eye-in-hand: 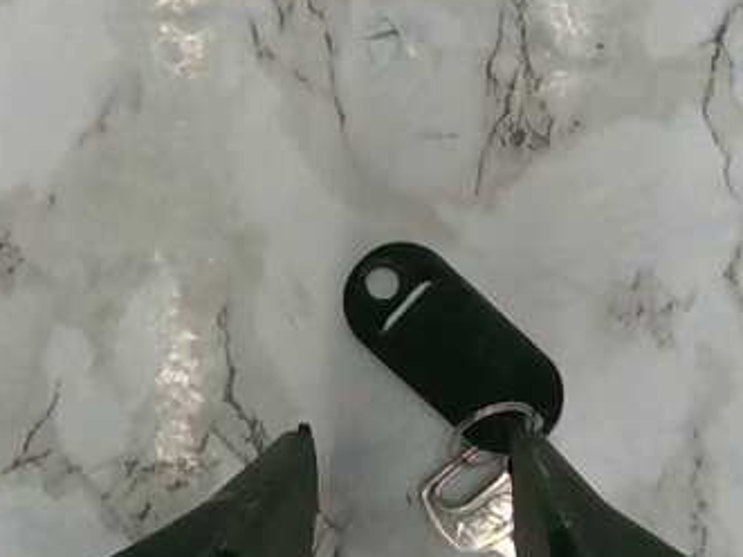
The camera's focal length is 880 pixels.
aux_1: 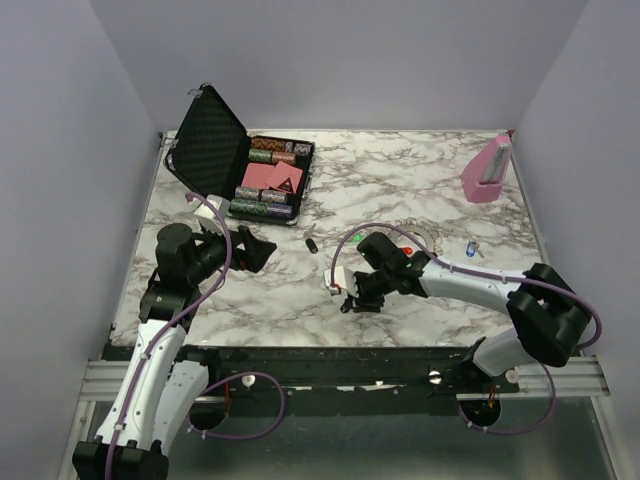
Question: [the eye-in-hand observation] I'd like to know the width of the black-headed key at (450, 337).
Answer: 2.2cm.

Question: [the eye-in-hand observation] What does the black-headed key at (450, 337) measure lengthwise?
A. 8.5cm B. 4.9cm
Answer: B. 4.9cm

